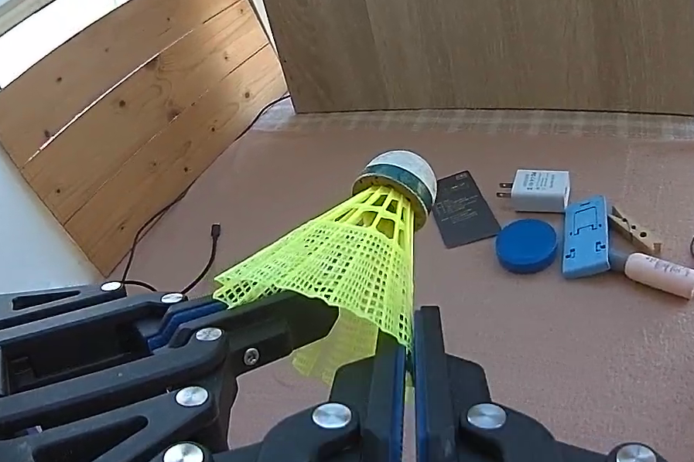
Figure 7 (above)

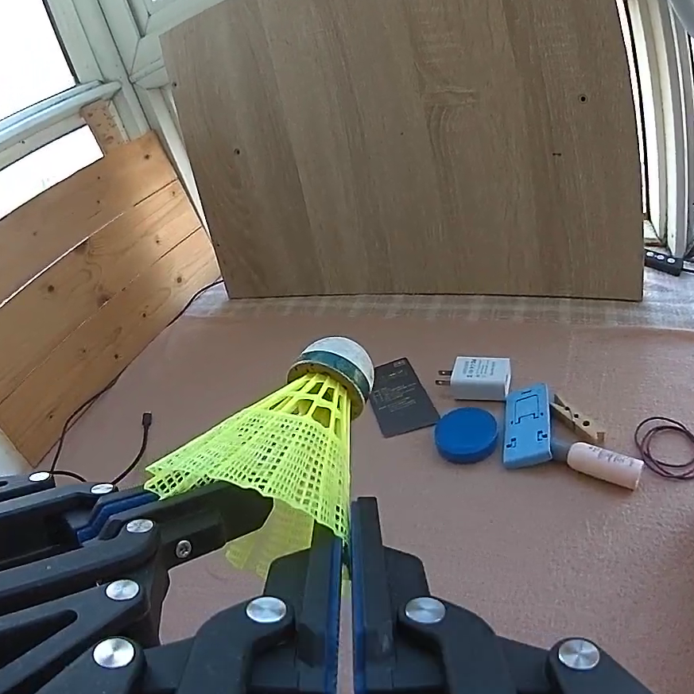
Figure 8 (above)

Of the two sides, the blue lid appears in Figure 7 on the right.
